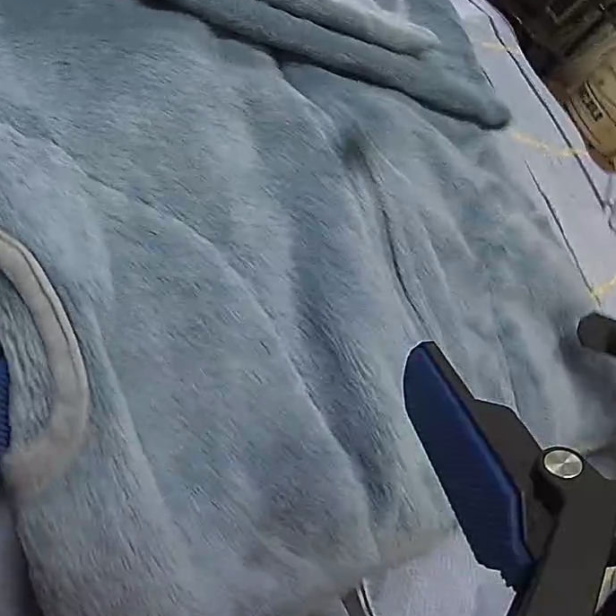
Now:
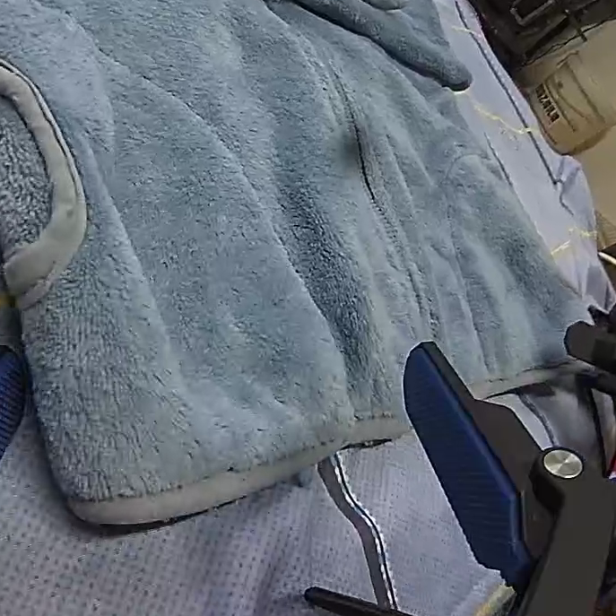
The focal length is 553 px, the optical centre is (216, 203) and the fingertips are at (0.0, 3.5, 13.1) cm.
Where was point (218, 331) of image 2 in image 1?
[228, 491]
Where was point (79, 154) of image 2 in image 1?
[83, 332]
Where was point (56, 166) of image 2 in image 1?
[58, 356]
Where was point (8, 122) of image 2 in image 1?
[4, 302]
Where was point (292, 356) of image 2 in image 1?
[309, 506]
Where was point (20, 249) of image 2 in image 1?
[17, 450]
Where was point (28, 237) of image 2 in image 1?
[26, 437]
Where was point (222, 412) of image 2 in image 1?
[231, 578]
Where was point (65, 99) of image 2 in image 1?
[63, 260]
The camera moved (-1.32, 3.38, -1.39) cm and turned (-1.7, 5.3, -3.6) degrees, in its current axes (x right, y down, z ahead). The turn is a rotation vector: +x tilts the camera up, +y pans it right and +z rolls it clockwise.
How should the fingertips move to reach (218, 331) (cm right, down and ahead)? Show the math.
Match in image 1: (228, 491)
Lens distortion: too large to triangulate
Estimated depth ≈ 13.5 cm
Right of the camera = (x - centre x) × depth / focal length = (218 - 216) × 13.5 / 553 = 0.0 cm
Down from the camera = (y - centre y) × depth / focal length = (331 - 203) × 13.5 / 553 = 3.1 cm
Offset = (right, down, depth) - fingertips = (0.0, 3.1, 13.5) - (0.0, 3.5, 13.1) = (0.0, -0.4, 0.4) cm
Between the fingers? maybe
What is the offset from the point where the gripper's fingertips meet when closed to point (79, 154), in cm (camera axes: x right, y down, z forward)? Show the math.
Match in image 1: (83, 332)
Lens distortion: small
With the camera's turn undone = (83, 332) rotated by (1.7, -5.3, 3.6) degrees = (21, 308)
Shift in y = 308 - 154 = 154 px
Pixels from centre = 308 - 203 = 105 px
Depth = (focal length × move down - pixels from centre × move ahead) / shift = (553 × 3.38 - 105 × (-1.39)) / 154 = (1869.14 - (-145.95)) / 154 = 2015.09 / 154 = 13.1 cm
Right of the camera = (x - centre x) × depth / focal length = (79 - 216) × 13.1 / 553 = -3.2 cm
Down from the camera = (y - centre y) × depth / focal length = (154 - 203) × 13.1 / 553 = -1.2 cm
Offset = (right, down, depth) - fingertips = (-3.2, -1.2, 13.1) - (0.0, 3.5, 13.1) = (-3.2, -4.7, 0.0) cm
Between the fingers? no
